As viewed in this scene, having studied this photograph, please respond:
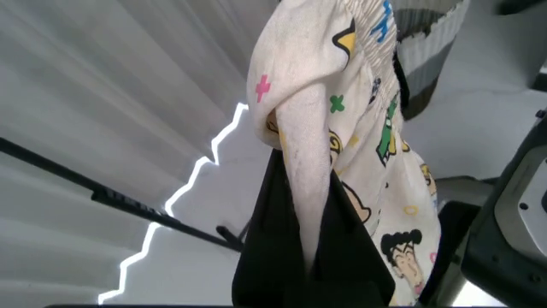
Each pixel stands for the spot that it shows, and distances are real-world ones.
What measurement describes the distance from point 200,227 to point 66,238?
61.7 cm

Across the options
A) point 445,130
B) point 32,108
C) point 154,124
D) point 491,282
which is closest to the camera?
point 491,282

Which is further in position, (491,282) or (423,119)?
(423,119)

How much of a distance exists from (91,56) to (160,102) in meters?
0.330

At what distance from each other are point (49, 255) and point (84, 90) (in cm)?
76.3

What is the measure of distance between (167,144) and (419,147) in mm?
1152

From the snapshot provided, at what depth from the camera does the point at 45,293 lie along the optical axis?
48.13 inches

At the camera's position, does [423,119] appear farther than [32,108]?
Yes

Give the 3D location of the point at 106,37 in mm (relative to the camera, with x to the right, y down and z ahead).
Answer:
(-620, -440, 1028)

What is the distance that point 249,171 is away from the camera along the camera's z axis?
55.07 inches

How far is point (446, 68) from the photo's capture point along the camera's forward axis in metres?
1.241

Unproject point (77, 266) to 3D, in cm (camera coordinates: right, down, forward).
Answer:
(-94.8, 54.1, 133.6)

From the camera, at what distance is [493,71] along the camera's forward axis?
3.781 ft

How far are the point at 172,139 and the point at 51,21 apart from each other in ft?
2.146

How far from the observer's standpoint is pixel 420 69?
0.961 meters

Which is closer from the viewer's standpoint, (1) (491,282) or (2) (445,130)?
(1) (491,282)

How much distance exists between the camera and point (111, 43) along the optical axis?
104.7cm

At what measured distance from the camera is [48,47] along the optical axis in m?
0.921

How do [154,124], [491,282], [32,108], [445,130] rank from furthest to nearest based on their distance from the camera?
[154,124], [445,130], [32,108], [491,282]

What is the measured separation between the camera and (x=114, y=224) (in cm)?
145.2

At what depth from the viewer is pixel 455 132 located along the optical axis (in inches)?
43.19

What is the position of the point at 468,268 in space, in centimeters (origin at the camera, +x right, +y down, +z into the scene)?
(22.5, 13.0, 31.7)

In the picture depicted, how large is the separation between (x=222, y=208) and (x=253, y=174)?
0.723 feet
